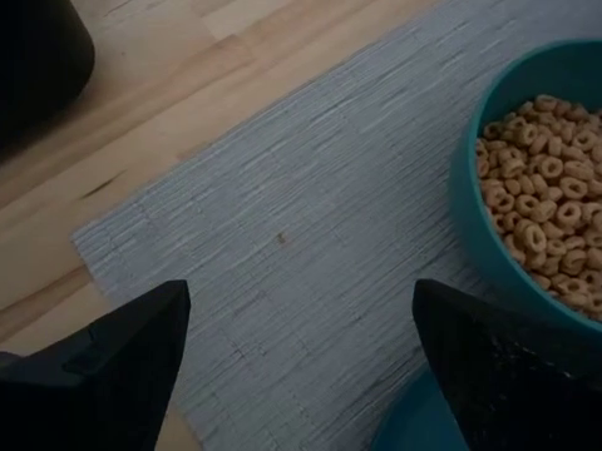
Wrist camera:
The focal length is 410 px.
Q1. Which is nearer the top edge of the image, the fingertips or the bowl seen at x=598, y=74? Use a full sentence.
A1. The bowl seen at x=598, y=74 is nearer the top of the image than the fingertips.

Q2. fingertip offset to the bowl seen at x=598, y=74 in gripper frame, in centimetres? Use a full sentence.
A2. Measured from the fingertips in the gripper frame, the bowl lies 16.1 centimetres to the right, 6.0 centimetres up and 13.0 centimetres forward.

